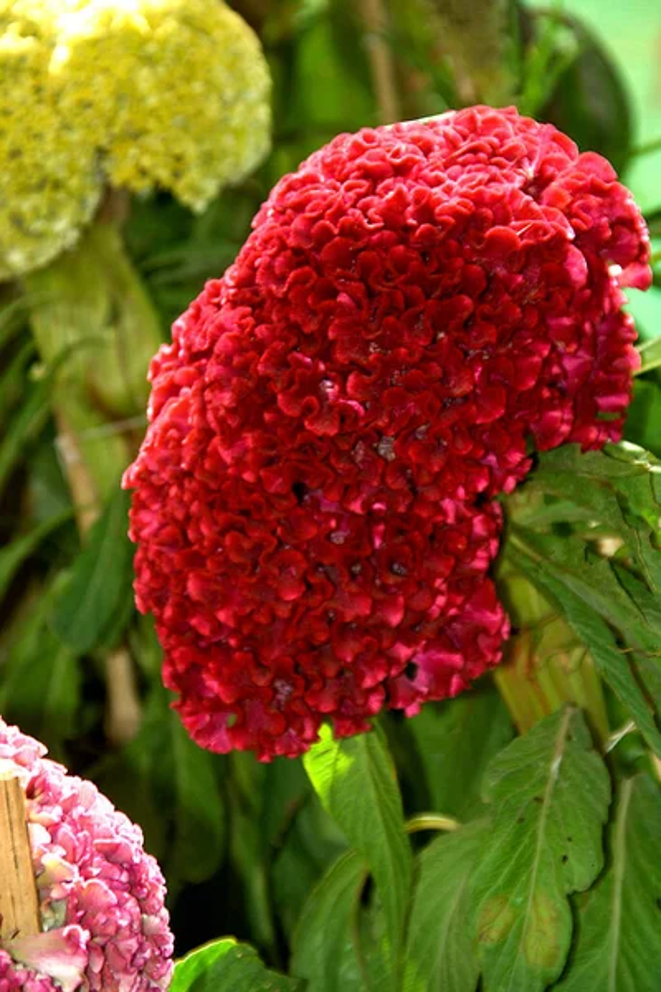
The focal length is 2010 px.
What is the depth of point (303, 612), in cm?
38.6
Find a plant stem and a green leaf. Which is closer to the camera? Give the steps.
Plant stem: pixel (99, 391), depth ≈ 58.7 cm
Green leaf: pixel (367, 817), depth ≈ 40.7 cm
Compare the depths: 40.7 < 58.7
Answer: green leaf
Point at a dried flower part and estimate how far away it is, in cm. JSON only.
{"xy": [374, 420], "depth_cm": 37.7}
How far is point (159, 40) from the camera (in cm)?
54.2
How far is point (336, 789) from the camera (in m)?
0.412
